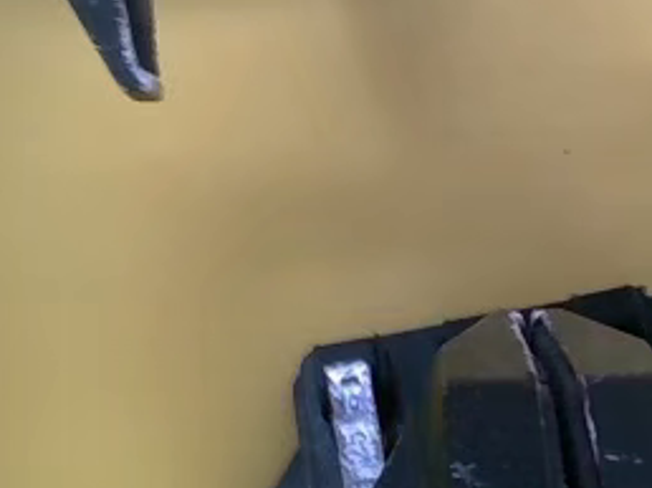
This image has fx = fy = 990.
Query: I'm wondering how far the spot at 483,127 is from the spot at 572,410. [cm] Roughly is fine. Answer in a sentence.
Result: The straight-line distance between the spot at 572,410 and the spot at 483,127 is 10 centimeters.
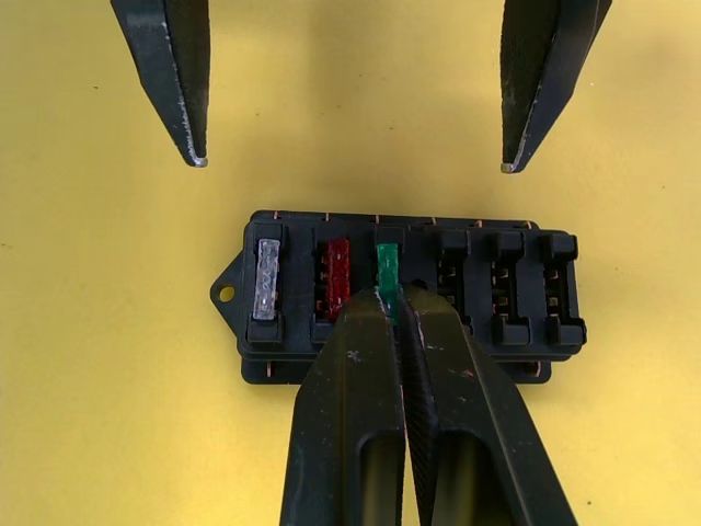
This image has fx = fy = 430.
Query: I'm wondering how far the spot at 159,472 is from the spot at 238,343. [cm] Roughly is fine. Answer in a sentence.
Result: The straight-line distance between the spot at 238,343 and the spot at 159,472 is 4 centimeters.
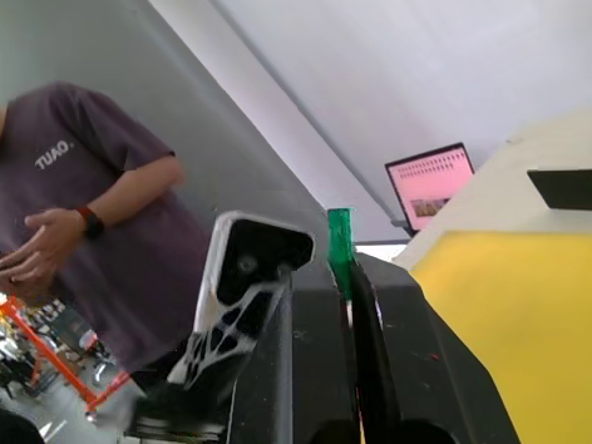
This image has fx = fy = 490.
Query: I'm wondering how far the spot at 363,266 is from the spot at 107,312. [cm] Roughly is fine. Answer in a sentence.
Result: The straight-line distance between the spot at 107,312 and the spot at 363,266 is 109 centimeters.
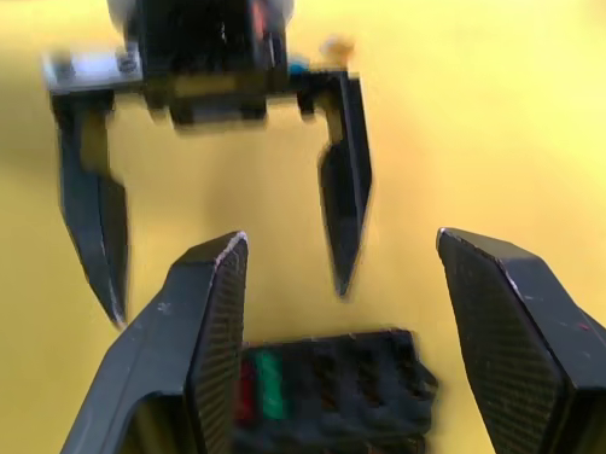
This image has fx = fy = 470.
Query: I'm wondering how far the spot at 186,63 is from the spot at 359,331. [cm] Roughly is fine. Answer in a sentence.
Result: The straight-line distance between the spot at 359,331 and the spot at 186,63 is 13 centimeters.
